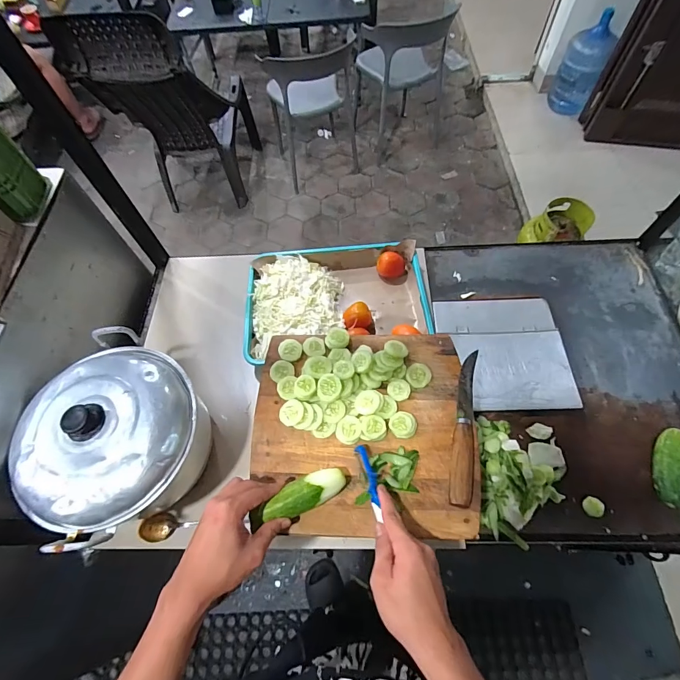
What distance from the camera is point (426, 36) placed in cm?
181.2

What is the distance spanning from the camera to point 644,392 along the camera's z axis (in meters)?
0.670

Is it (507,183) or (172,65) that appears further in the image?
(507,183)

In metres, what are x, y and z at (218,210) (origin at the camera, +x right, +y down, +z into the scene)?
(-0.759, -0.808, 2.283)

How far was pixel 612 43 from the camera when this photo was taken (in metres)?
2.009

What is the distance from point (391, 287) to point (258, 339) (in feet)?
0.981

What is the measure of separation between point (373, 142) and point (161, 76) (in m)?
1.381

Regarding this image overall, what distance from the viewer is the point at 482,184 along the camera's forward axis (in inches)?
85.87

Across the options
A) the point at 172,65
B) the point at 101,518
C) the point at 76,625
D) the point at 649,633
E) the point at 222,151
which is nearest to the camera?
the point at 101,518

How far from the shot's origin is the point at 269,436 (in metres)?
0.511

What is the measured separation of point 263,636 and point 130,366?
1.141 metres

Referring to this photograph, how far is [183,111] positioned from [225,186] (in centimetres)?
53.4

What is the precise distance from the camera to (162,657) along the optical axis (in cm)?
32.7

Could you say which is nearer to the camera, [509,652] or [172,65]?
[509,652]

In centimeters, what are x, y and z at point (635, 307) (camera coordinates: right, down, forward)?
(60.4, -6.6, 75.0)

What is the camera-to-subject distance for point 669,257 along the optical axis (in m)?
0.750

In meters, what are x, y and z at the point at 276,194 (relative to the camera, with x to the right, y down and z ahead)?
(-0.400, -0.909, 2.299)

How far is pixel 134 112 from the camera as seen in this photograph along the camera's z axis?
1.789 metres

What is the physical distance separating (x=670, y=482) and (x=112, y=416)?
2.714 ft

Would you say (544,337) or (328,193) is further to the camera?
(328,193)

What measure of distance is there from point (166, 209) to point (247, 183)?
0.535 meters

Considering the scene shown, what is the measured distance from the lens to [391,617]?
1.182 feet

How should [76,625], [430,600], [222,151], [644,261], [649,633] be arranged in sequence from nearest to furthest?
[430,600], [76,625], [644,261], [649,633], [222,151]
